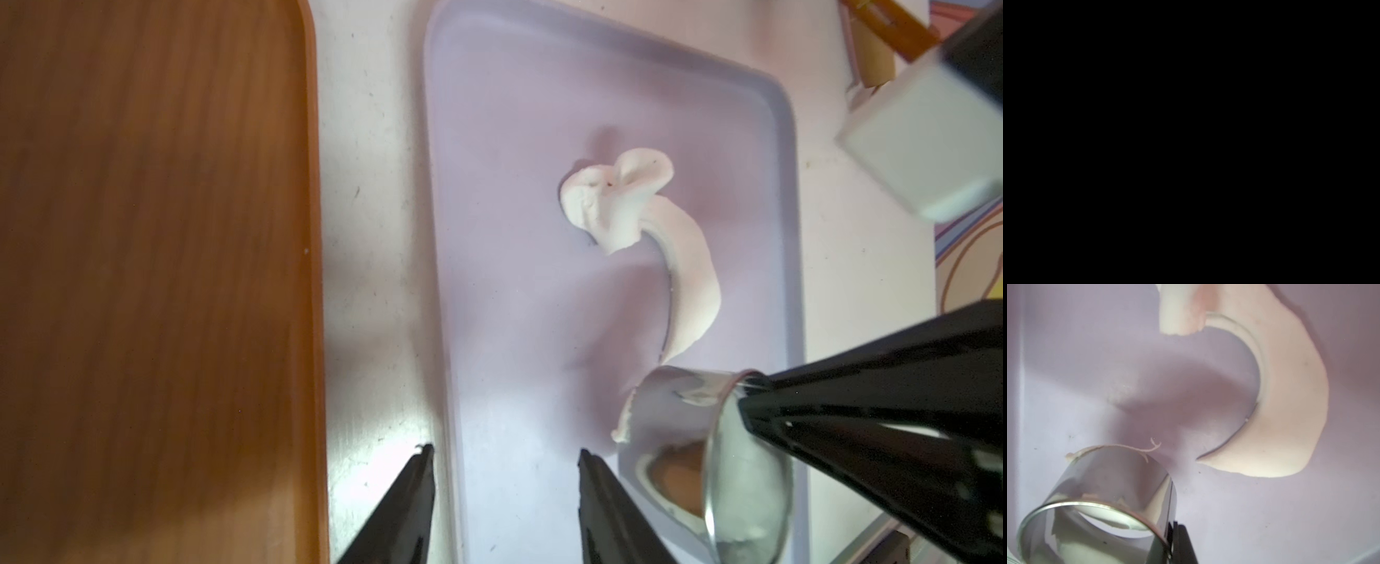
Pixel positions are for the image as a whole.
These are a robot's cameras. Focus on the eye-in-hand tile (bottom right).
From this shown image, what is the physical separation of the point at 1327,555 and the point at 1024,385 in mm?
242

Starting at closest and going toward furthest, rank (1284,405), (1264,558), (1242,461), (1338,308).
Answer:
(1338,308)
(1284,405)
(1242,461)
(1264,558)

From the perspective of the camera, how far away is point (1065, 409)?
0.432 ft

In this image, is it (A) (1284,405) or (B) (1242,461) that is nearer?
(A) (1284,405)

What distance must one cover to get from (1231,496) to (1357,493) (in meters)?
0.07

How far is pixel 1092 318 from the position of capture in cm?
10.4

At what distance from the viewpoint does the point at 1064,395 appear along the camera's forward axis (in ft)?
0.42

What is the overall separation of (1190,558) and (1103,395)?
0.10 m

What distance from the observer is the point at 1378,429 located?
118 millimetres

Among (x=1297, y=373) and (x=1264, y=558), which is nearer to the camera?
(x=1297, y=373)

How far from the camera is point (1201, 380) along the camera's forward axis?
0.11m

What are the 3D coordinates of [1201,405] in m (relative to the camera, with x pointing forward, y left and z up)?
(0.120, -0.004, 0.010)

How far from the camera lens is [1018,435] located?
0.483 feet

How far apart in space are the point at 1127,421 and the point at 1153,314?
0.06 m

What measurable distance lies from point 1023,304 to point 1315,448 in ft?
0.60

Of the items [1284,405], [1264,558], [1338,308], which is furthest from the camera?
[1264,558]

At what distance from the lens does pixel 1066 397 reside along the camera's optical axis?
12.8cm

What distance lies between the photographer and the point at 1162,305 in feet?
0.32

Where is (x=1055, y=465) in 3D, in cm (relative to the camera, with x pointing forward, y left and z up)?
(15.7, 11.2, -3.1)

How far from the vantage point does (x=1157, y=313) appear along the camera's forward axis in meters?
0.10

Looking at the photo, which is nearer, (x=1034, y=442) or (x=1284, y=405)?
(x=1284, y=405)

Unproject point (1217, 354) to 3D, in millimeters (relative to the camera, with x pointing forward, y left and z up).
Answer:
(106, -12, 33)

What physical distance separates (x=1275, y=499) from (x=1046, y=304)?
17.7 centimetres
